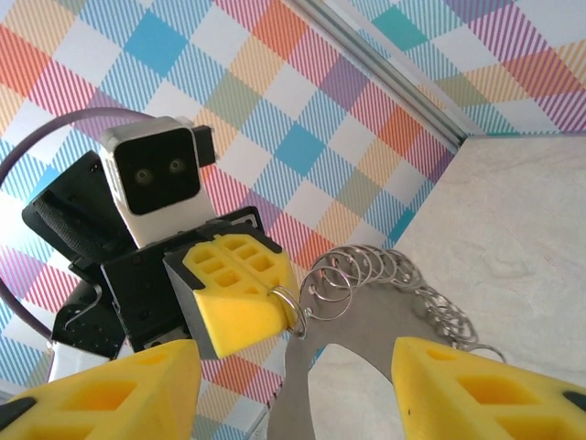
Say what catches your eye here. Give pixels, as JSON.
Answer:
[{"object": "keyring", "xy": [351, 288]}]

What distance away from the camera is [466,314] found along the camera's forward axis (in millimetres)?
567

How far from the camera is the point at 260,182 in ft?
2.566

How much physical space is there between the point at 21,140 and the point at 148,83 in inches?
10.02

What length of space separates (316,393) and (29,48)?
2.842 feet

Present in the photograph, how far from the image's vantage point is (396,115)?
0.831 meters

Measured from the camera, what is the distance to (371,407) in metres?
0.625

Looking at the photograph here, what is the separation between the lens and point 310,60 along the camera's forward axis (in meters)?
0.757

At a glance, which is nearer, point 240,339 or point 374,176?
point 240,339

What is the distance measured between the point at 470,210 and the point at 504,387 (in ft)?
2.262

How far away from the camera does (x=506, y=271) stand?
0.549 m

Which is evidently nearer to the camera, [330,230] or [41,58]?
[41,58]

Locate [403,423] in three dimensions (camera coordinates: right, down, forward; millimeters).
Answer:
(27, 48, 85)

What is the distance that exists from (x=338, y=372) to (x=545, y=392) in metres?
0.745

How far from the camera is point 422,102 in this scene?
2.662 feet

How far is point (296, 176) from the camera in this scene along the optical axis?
0.799m

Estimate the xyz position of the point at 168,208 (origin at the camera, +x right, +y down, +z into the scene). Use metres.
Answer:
(-0.068, -0.007, 0.203)
